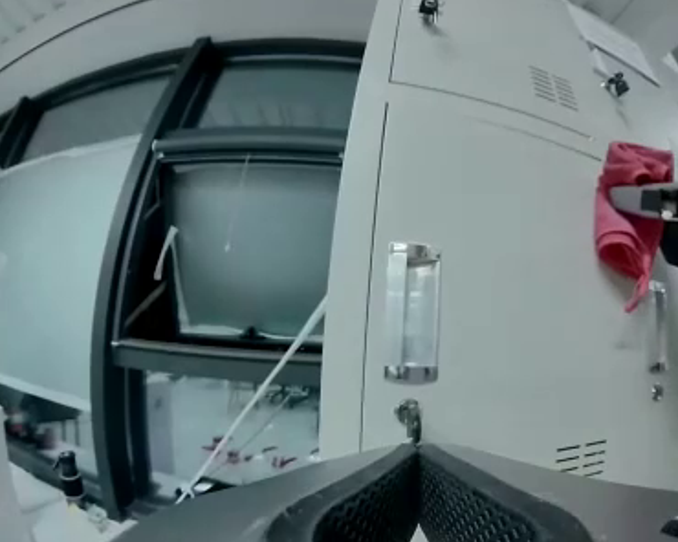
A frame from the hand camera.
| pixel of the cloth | column 625, row 218 |
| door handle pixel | column 409, row 312 |
